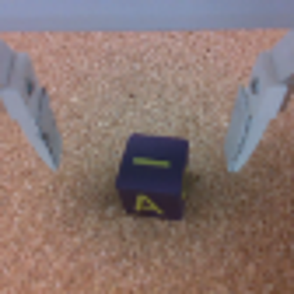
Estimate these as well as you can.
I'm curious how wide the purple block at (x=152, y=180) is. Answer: 3.1 centimetres.
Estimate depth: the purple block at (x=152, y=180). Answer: 18.9 centimetres.
